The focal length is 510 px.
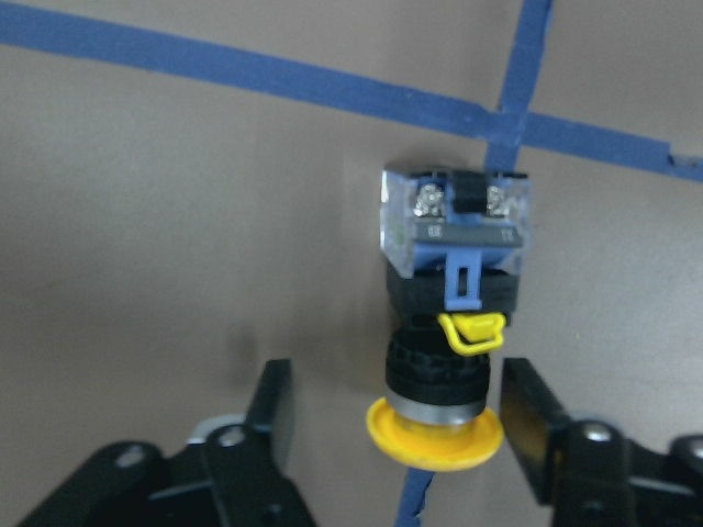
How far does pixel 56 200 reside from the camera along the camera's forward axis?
0.463 feet

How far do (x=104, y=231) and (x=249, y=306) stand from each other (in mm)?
46

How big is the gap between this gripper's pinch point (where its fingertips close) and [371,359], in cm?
1.2

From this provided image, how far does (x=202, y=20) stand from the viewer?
13.5cm

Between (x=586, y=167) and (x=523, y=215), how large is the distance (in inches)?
1.99

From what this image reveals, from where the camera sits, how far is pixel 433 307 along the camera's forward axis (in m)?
0.12

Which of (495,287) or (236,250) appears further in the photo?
(236,250)

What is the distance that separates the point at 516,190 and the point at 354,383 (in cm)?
8.0

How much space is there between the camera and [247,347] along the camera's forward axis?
15.9 cm

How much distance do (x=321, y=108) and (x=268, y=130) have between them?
0.02 meters

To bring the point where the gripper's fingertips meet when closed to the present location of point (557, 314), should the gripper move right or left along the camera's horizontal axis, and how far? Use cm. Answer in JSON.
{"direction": "right", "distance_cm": 5.4}

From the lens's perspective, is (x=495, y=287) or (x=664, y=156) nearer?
(x=495, y=287)

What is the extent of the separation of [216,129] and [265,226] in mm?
30

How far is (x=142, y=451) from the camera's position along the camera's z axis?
0.348 feet

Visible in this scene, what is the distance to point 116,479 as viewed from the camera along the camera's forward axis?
0.316ft

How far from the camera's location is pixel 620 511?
0.08m

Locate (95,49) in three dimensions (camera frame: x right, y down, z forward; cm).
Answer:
(-6.9, -5.5, 13.4)

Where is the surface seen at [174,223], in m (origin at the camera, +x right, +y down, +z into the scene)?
(-0.053, -0.011, 0.147)

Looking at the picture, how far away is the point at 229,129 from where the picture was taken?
14.3cm

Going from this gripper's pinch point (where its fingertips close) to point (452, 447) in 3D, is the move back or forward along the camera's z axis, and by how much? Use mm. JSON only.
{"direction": "back", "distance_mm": 21}

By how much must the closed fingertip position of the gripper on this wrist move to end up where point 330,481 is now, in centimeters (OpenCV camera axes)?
(-2.2, 3.6, 1.5)

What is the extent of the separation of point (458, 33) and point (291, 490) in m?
0.12

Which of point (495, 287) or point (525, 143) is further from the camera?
point (525, 143)

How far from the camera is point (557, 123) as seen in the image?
0.15 m

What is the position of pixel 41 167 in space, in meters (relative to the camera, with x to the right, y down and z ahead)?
(-0.086, -0.026, 0.139)
